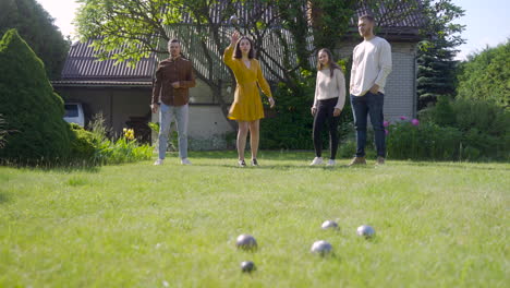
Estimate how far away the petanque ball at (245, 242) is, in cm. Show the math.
Edges: (235, 243), (257, 243)
Real size ≈ 10.8 cm
Size in pixels = 257 - 235 = 22 px
Focal length ≈ 460 px
Distance from the camera = focal length × real size / size in pixels = 460 × 10.8 / 22 = 225.8 cm
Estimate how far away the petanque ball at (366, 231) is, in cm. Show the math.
Edges: (356, 231), (374, 231)
Real size ≈ 9.9 cm
Size in pixels = 374 - 356 = 18 px
Distance from the camera = focal length × real size / size in pixels = 460 × 9.9 / 18 = 253.0 cm
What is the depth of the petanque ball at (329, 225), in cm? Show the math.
Edges: (321, 225), (338, 224)
Real size ≈ 9.6 cm
Size in pixels = √((338 - 321)² + (225 - 224)²) = 17 px
Distance from the camera = focal length × real size / size in pixels = 460 × 9.6 / 17 = 259.8 cm
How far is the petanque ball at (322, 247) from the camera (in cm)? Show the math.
Edges: (310, 248), (332, 247)
Real size ≈ 10.3 cm
Size in pixels = √((332 - 310)² + (248 - 247)²) = 22 px
Distance from the camera = focal length × real size / size in pixels = 460 × 10.3 / 22 = 215.4 cm
